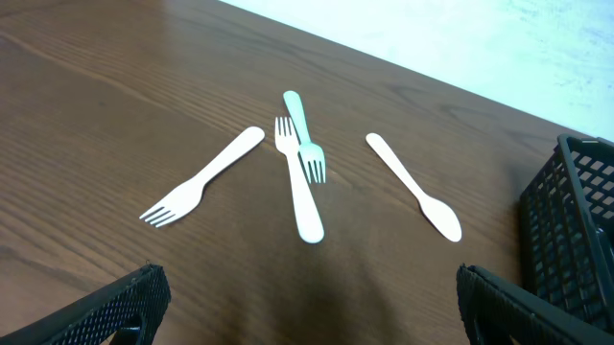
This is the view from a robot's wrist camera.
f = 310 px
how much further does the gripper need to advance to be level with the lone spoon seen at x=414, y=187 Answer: 9.0 inches
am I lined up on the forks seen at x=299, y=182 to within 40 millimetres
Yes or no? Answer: No
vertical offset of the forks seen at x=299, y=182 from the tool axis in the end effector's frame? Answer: Down: 2.8 inches
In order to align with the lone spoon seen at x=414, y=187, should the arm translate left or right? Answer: Right
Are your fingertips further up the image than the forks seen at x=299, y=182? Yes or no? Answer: No
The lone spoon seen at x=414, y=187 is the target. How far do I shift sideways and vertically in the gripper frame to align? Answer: Right: 4.6 inches, down: 3.6 inches
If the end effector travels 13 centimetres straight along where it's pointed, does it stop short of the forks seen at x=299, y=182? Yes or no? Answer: Yes
